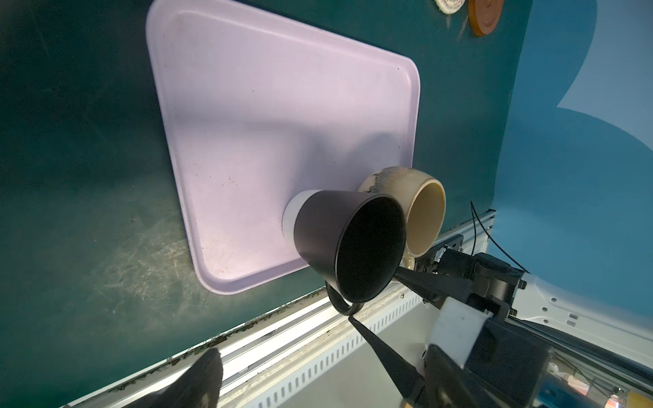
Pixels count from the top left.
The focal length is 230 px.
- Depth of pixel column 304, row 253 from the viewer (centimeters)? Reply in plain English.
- Measured from the camera, pixel column 304, row 253 is 22.4 cm away.
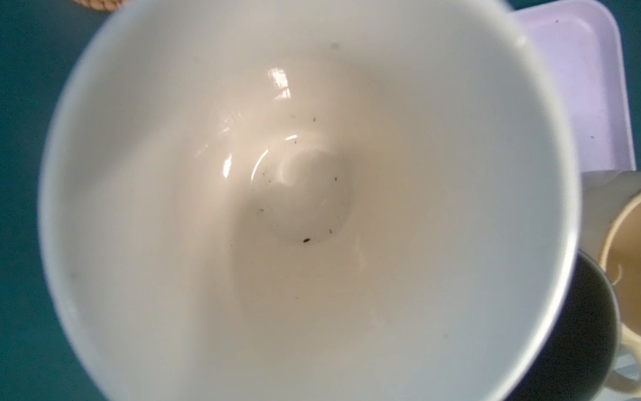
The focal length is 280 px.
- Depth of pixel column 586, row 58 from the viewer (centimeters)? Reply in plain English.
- Measured from the camera, pixel column 586, row 58 is 24.2 cm away.
